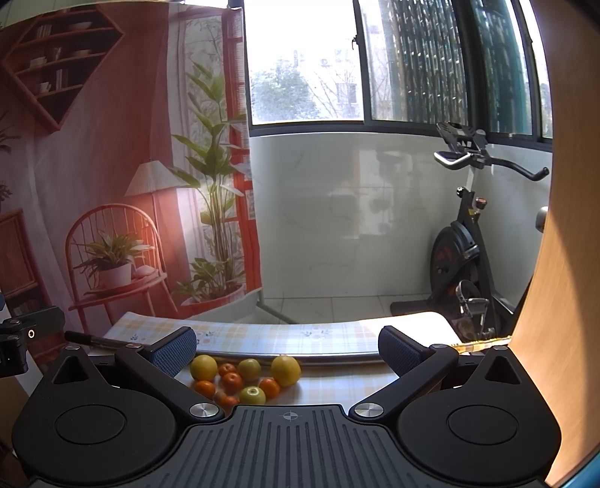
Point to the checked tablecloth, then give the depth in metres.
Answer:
[277,333], 0.671 metres

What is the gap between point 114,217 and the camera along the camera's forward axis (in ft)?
3.025

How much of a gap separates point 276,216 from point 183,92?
83.3 cm

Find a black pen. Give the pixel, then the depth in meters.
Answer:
(98, 339), 0.600 meters

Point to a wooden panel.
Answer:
(563, 262)

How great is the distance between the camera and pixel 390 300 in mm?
1635

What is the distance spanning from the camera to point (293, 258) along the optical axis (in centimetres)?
163.7

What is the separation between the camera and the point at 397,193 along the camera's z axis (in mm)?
1450

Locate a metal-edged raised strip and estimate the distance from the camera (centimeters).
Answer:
(337, 356), 53.8 centimeters

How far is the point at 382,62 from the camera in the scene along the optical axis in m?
1.306

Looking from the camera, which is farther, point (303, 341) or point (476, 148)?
point (476, 148)

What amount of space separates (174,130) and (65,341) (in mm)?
980

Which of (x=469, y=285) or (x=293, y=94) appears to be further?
(x=293, y=94)

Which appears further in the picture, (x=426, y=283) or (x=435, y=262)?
(x=426, y=283)

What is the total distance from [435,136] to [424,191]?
33.5 cm

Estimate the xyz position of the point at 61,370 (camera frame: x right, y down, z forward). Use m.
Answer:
(-0.071, 0.034, 0.062)

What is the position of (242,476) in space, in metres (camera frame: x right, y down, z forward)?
(-0.008, 0.038, 0.039)

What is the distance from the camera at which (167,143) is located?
0.979 meters

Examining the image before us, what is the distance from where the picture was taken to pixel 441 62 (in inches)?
49.62

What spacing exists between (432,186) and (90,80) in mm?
1732

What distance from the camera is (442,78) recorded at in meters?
1.306
